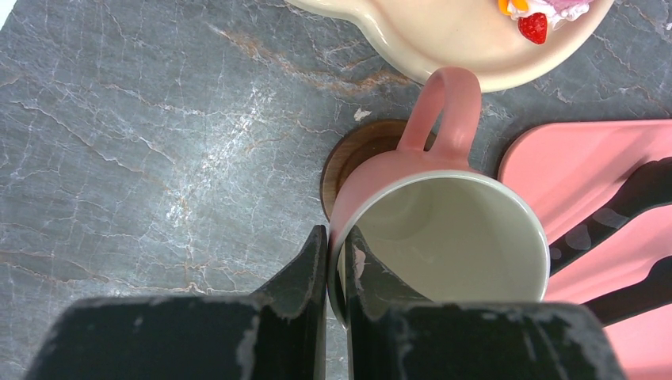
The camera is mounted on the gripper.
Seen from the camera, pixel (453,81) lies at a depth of 12.5 centimetres.
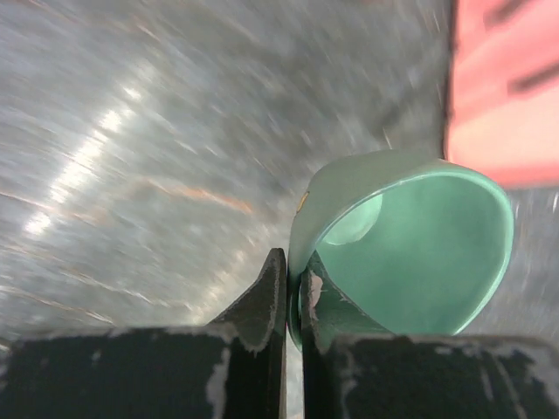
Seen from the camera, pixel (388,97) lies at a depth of 27.0 centimetres.
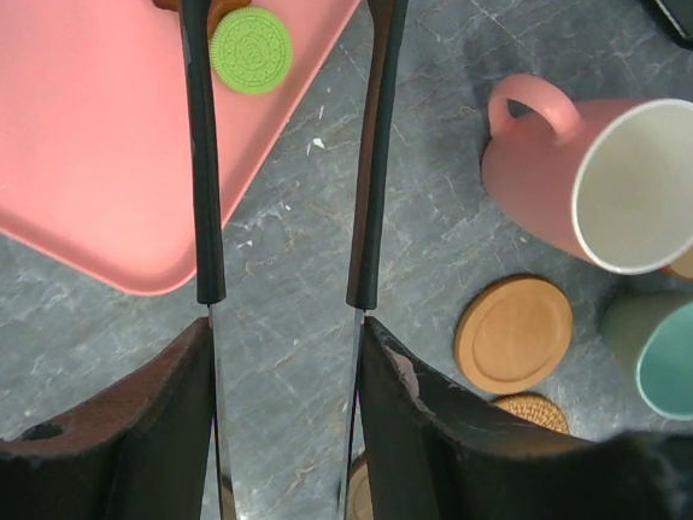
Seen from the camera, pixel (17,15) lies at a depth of 24.2 centimetres.
